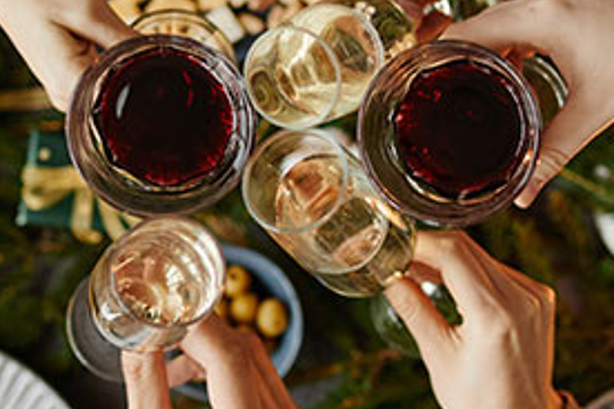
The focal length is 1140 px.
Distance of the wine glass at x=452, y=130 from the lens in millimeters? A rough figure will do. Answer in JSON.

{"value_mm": 499}

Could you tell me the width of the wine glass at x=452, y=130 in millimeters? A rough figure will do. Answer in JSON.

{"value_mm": 80}

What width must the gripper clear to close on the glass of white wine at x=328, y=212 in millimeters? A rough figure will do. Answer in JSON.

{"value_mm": 57}

